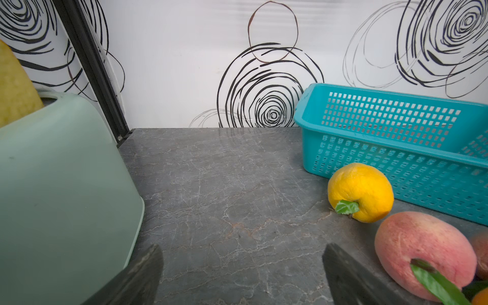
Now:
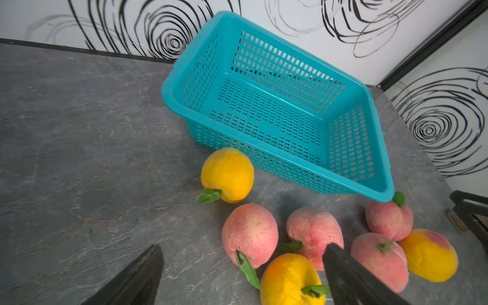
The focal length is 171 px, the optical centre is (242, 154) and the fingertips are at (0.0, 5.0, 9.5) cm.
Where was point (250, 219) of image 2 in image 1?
[419, 217]
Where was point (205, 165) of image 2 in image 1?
[333, 179]
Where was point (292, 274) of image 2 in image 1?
out of view
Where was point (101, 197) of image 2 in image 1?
[242, 210]
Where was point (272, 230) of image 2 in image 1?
[458, 232]
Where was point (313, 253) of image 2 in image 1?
out of view
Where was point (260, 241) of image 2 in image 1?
[449, 240]
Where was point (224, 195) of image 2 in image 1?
[364, 206]
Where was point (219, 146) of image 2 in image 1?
[338, 167]
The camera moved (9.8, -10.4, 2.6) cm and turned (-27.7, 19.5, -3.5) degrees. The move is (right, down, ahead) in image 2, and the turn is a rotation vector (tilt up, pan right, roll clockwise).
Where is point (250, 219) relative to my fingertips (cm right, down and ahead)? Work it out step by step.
Same point in image 1: (419, 217)
Lens distortion: small
With the camera's turn undone = (419, 217) rotated by (27.7, -19.5, 3.5) degrees = (321, 133)
Parallax in y = 133 - 219 = -86 px
Pixels from centre = 133 - 154 = -21 px
Depth = (focal length * move down - pixels from centre * move ahead) / parallax = (171 * (-10.4) - (-21) * 2.6) / (-86) = (-1778.4 - (-54.6)) / (-86) = -1723.8 / (-86) = 20.0 cm
Right of the camera: about 1.0 cm
Down from the camera: about 7.1 cm
Offset = (right, down, depth) - fingertips = (1.0, 7.1, 20.0) - (0.0, 5.0, 9.5) = (1.0, 2.1, 10.5) cm
Between the fingers? no
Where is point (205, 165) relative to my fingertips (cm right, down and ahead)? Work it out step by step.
Same point in image 1: (333, 179)
Lens distortion: small
With the camera's turn undone = (333, 179) rotated by (27.7, -19.5, 3.5) degrees = (270, 99)
Parallax in y = 99 - 165 = -66 px
Pixels from centre = 99 - 154 = -55 px
Depth = (focal length * move down - pixels from centre * move ahead) / parallax = (171 * (-10.4) - (-55) * 2.6) / (-66) = (-1778.4 - (-143)) / (-66) = -1635.4 / (-66) = 24.8 cm
Right of the camera = (x - centre x) * depth / focal length = (205 - 242) * 24.8 / 171 = -5.4 cm
Down from the camera = (y - centre y) * depth / focal length = (165 - 154) * 24.8 / 171 = 1.6 cm
Offset = (right, down, depth) - fingertips = (-5.4, 1.6, 24.8) - (0.0, 5.0, 9.5) = (-5.4, -3.4, 15.3) cm
Between the fingers? no
